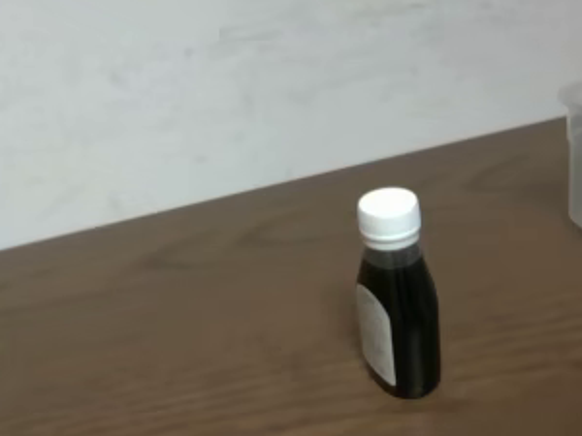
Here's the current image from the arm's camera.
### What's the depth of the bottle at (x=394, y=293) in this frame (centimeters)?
roughly 31.3 cm

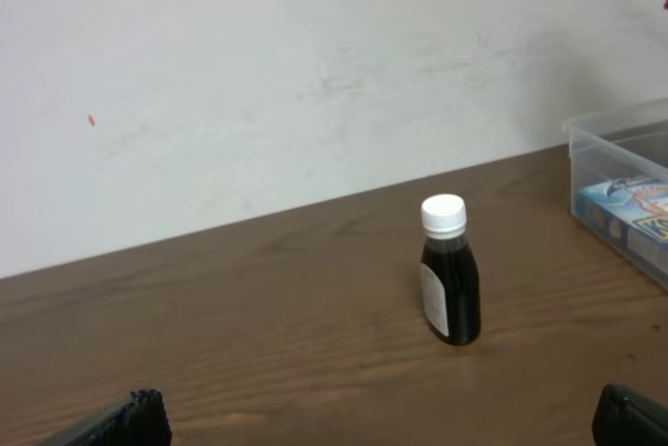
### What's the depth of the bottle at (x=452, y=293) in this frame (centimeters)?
roughly 31.9 cm

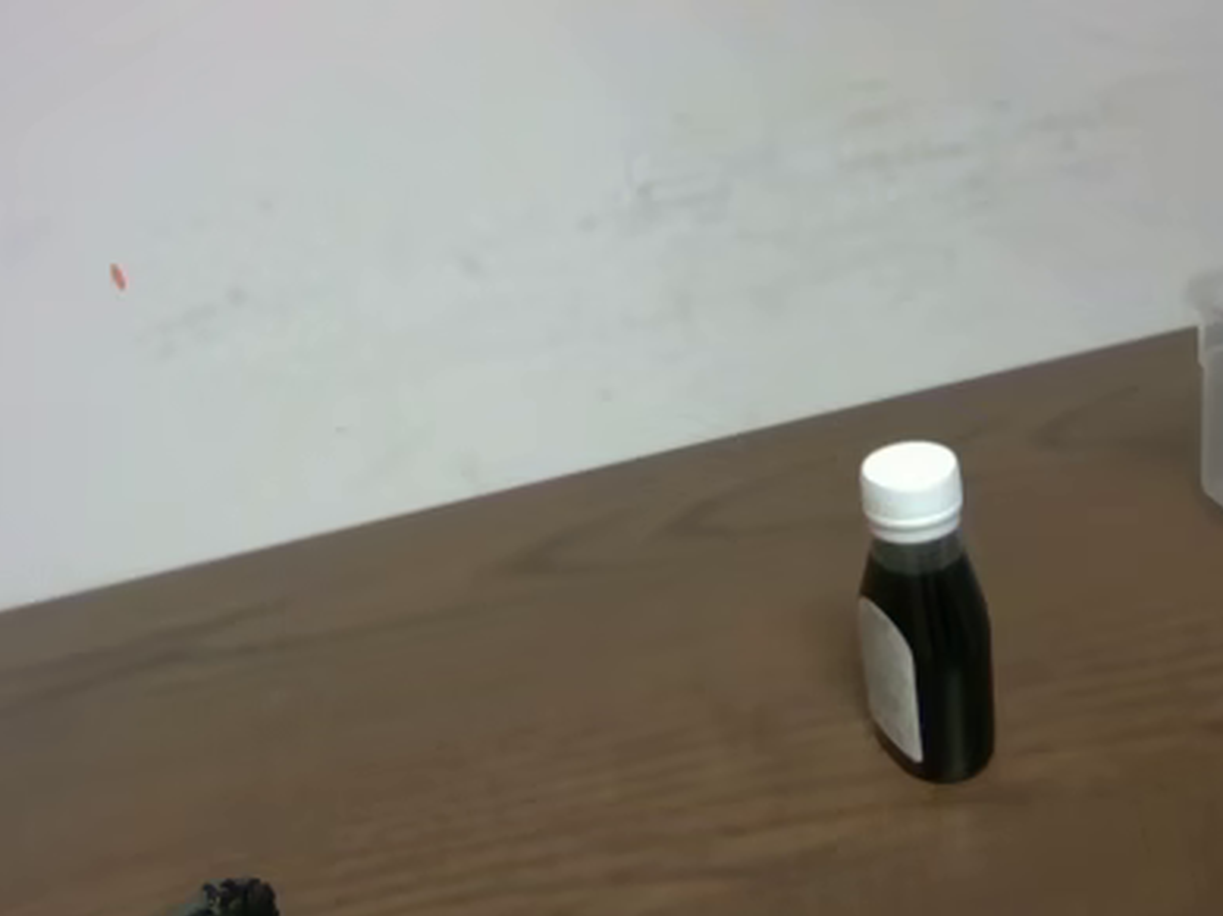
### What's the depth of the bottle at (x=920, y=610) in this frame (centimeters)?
roughly 31.3 cm

